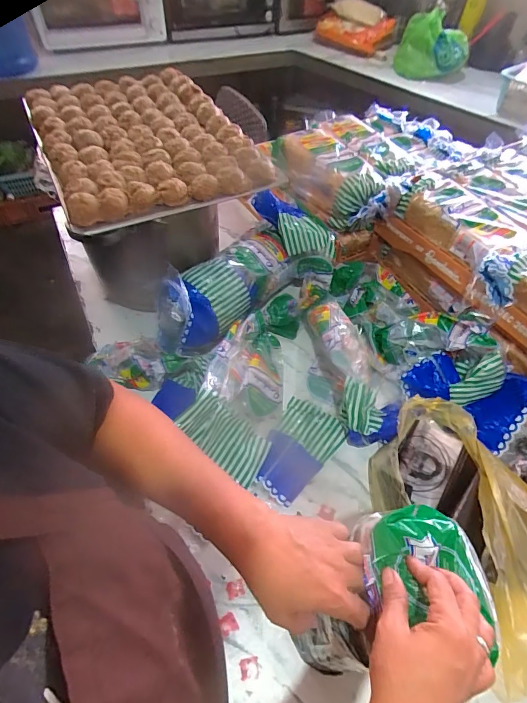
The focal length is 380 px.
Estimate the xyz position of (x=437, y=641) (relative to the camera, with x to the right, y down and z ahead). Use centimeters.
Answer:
(12.6, 21.1, 27.6)

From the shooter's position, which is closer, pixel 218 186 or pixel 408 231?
pixel 218 186

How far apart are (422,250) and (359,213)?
14.1cm

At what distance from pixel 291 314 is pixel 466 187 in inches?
17.03

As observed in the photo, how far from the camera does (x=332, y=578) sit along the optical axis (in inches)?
12.78

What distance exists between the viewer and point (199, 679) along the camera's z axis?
0.292 m

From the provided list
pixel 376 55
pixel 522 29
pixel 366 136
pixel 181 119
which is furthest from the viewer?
pixel 376 55

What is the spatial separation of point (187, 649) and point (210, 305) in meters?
0.496

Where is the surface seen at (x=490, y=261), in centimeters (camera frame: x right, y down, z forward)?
(36.9, -14.6, 61.7)

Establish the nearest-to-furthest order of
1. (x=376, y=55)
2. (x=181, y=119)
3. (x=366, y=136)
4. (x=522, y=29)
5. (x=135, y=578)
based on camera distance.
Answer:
(x=135, y=578) < (x=181, y=119) < (x=366, y=136) < (x=522, y=29) < (x=376, y=55)

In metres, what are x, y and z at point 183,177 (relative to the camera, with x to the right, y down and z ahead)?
(-0.123, -0.267, 0.584)

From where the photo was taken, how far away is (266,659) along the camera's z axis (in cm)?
48.3

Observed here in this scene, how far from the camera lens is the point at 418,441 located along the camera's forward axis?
0.599m

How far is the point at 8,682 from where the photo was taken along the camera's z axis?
0.179 m

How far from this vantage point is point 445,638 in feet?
0.907

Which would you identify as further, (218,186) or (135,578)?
(218,186)

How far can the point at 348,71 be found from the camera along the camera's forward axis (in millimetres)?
1834

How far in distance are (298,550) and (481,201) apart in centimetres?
71.9

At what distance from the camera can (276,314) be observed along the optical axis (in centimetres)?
77.1

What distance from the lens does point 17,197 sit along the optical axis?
2177mm

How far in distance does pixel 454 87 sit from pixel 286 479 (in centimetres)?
211.1

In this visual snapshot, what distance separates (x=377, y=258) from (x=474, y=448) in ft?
1.409

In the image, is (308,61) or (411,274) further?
(308,61)
